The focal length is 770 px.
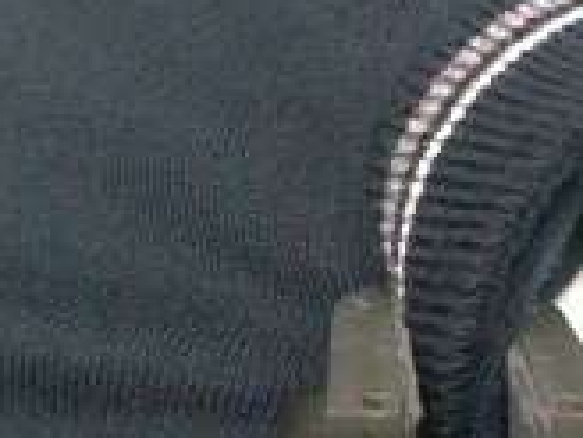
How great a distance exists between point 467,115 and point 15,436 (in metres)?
0.077

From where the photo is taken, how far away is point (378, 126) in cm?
9.8

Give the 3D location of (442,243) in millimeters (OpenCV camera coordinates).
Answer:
(18, 3, 88)

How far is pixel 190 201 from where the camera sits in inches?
4.75

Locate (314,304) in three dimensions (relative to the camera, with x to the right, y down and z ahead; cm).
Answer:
(0.3, 1.2, 10.3)

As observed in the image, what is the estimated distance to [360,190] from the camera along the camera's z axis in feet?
0.345

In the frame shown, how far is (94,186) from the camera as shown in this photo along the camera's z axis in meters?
0.130

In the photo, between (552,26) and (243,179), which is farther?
(243,179)

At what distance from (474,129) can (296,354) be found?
0.036 meters

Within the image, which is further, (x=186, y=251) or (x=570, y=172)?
(x=186, y=251)

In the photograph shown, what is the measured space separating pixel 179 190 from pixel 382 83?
3.6 centimetres

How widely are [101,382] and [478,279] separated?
55 millimetres

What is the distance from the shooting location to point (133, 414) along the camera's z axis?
10.6 centimetres

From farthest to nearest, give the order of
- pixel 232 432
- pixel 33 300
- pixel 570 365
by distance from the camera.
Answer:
pixel 33 300 > pixel 232 432 > pixel 570 365

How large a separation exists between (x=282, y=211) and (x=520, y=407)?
0.048 meters

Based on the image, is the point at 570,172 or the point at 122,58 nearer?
the point at 570,172

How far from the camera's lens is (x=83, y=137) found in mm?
137

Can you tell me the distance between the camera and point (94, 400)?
0.109 metres

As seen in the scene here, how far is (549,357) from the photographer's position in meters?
0.078

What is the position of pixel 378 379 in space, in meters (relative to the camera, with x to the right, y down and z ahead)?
(0.009, 0.016, 0.078)

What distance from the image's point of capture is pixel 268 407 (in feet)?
0.325

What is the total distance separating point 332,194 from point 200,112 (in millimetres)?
32

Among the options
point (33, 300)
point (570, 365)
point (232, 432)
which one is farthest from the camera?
point (33, 300)
